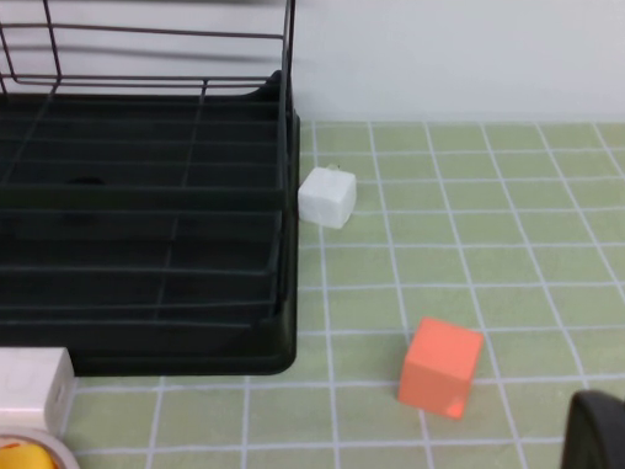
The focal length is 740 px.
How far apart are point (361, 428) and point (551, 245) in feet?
0.709

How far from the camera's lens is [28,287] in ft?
1.446

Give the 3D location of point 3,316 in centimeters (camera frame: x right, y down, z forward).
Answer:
(-17.0, 4.6, 41.7)

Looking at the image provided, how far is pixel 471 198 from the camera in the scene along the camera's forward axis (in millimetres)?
569

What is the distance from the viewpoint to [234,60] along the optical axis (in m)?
0.636

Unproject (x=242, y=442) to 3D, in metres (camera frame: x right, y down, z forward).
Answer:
(-0.036, 0.109, 0.392)

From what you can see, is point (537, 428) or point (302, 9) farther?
point (302, 9)

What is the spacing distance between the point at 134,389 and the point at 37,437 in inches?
2.39

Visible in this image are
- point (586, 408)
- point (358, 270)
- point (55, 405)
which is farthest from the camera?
point (358, 270)

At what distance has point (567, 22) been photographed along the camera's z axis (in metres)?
0.617

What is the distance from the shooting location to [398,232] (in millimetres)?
533

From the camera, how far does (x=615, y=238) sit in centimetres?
54.0

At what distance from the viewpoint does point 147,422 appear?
399 millimetres

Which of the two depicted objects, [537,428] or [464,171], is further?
[464,171]

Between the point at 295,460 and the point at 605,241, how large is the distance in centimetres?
28.9

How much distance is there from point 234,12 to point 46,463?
15.29 inches

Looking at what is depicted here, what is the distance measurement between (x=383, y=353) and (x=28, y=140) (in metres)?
0.303

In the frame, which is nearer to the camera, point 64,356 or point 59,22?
point 64,356

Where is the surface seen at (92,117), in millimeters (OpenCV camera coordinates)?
(-170, -91, 585)

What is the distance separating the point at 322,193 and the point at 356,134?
130 millimetres

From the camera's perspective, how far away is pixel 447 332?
0.398 metres

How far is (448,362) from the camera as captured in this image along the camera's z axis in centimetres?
38.5

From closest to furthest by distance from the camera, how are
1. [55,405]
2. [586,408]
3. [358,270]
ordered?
1. [586,408]
2. [55,405]
3. [358,270]
